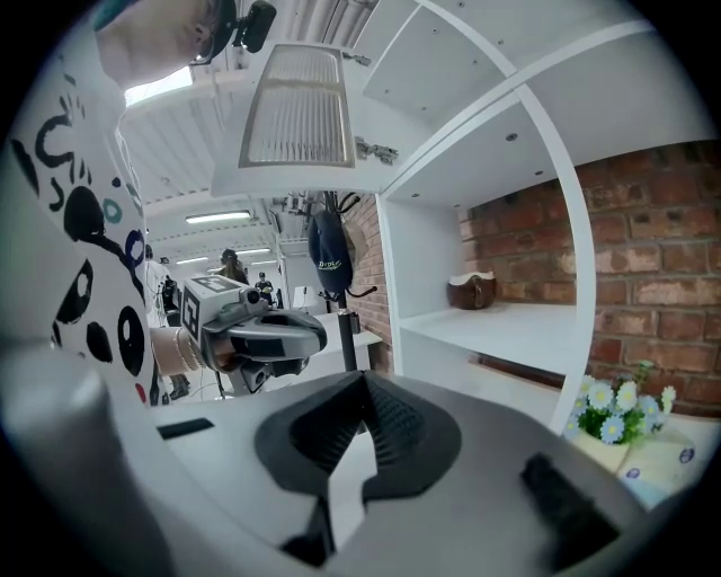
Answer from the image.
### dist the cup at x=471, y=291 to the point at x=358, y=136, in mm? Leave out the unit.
388

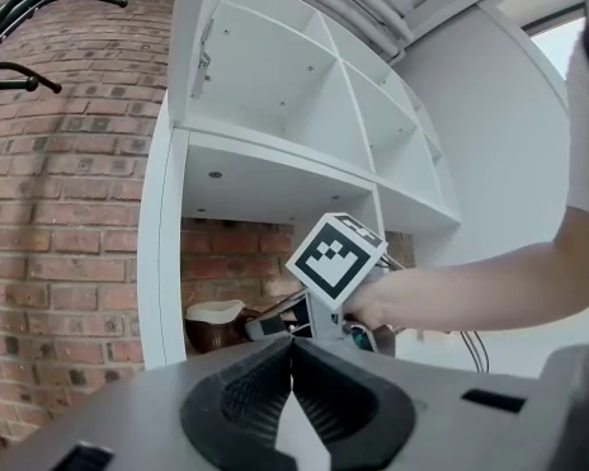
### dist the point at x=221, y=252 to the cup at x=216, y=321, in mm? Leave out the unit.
230

